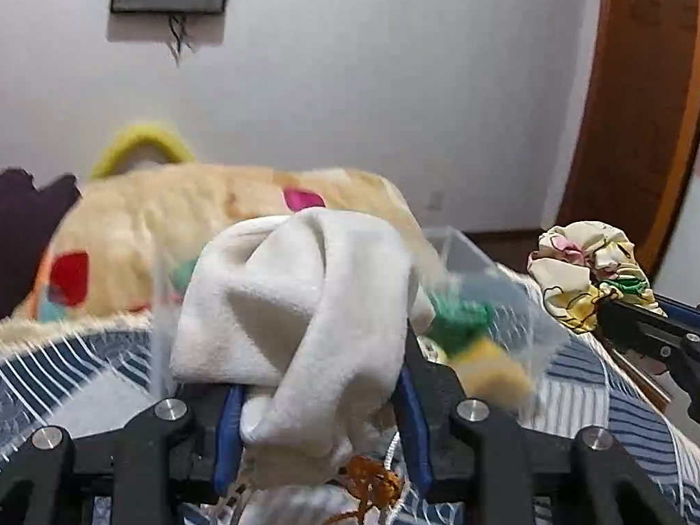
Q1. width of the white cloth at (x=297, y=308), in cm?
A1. Best guess: 5cm.

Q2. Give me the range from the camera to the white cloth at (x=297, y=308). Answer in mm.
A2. Around 87mm.

